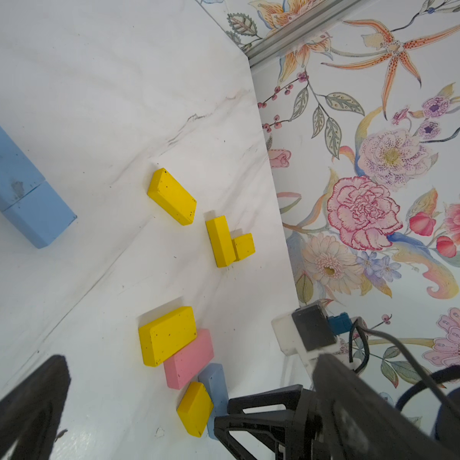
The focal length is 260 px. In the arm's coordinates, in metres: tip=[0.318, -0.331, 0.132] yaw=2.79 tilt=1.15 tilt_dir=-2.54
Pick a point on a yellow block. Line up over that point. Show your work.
Yellow block: pixel (166, 192)
Where the gripper would land: (44, 354)
Gap right in the image ≈ 0.085 m
Gap up in the image ≈ 0.137 m
Image right, in the arm's axes = (cos(yaw), sin(yaw)) = (cos(2.79), sin(2.79)) = (-0.939, 0.344)
Image up, in the arm's axes = (-sin(yaw), cos(yaw)) = (-0.344, -0.939)
Move = gap right * image right + gap up * image up = 0.085 * (-0.939, 0.344) + 0.137 * (-0.344, -0.939) = (-0.127, -0.099) m
New position = tip + move = (0.318, -0.331) + (-0.127, -0.099) = (0.191, -0.430) m
Length of the move = sqrt((-0.127)^2 + (-0.099)^2) = 0.161 m
Lined up already (within 0.02 m)? 0.161 >= 0.02, so no
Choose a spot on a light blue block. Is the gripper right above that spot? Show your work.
Light blue block: pixel (41, 216)
Where the gripper would land: (44, 354)
Gap right in the image ≈ -0.025 m
Gap up in the image ≈ 0.076 m
Image right, in the arm's axes = (cos(yaw), sin(yaw)) = (cos(2.79), sin(2.79)) = (-0.939, 0.344)
Image up, in the arm's axes = (-sin(yaw), cos(yaw)) = (-0.344, -0.939)
Move = gap right * image right + gap up * image up = -0.025 * (-0.939, 0.344) + 0.076 * (-0.344, -0.939) = (-0.003, -0.080) m
New position = tip + move = (0.318, -0.331) + (-0.003, -0.080) = (0.315, -0.411) m
Length of the move = sqrt((-0.003)^2 + (-0.080)^2) = 0.080 m
Lined up (within 0.02 m)? 0.080 >= 0.02, so no
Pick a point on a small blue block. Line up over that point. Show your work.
Small blue block: pixel (210, 377)
Where the gripper would land: (44, 354)
Gap right in the image ≈ 0.161 m
Gap up in the image ≈ -0.028 m
Image right, in the arm's axes = (cos(yaw), sin(yaw)) = (cos(2.79), sin(2.79)) = (-0.939, 0.344)
Image up, in the arm's axes = (-sin(yaw), cos(yaw)) = (-0.344, -0.939)
Move = gap right * image right + gap up * image up = 0.161 * (-0.939, 0.344) + (-0.028) * (-0.344, -0.939) = (-0.142, 0.082) m
New position = tip + move = (0.318, -0.331) + (-0.142, 0.082) = (0.176, -0.249) m
Length of the move = sqrt((-0.142)^2 + 0.082^2) = 0.164 m
Lined up already (within 0.02 m)? 0.164 >= 0.02, so no
